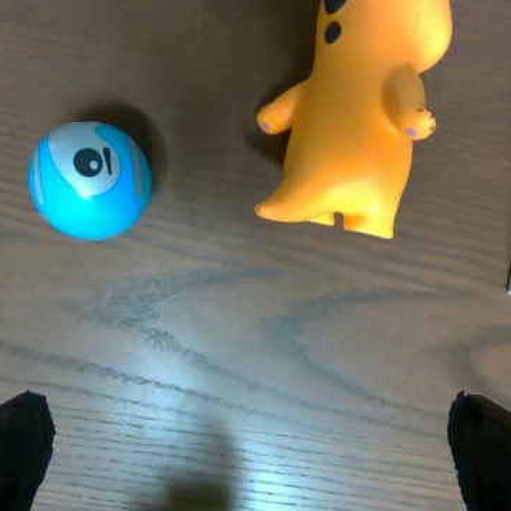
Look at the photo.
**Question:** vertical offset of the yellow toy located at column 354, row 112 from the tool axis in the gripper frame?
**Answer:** 38 mm up.

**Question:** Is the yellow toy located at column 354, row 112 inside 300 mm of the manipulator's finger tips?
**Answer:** Yes.

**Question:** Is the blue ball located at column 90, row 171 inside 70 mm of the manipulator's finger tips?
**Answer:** No.

